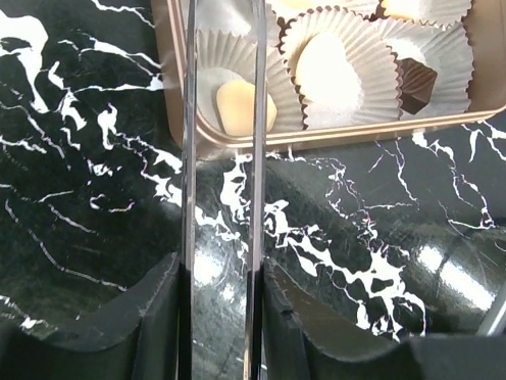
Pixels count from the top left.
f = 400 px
Q: By how much, and which way, is the brown box at <490, 19> off to the side of the gripper? A rough figure will do. Reply in plain English.
A: Looks like 0.15 m right.
Q: Would the gripper still be short of the brown box at <490, 19> after advancing 0.3 m in the direction it points? Return a boolean.
A: false
Q: need to line the fingers up with the chocolate at <417, 78>, which way, left or right? Reply in plain English.
A: The answer is right.
Q: In this picture, how far from the camera is the chocolate at <417, 78>? A rough figure will do. Reply in plain English.
A: Roughly 0.24 m.
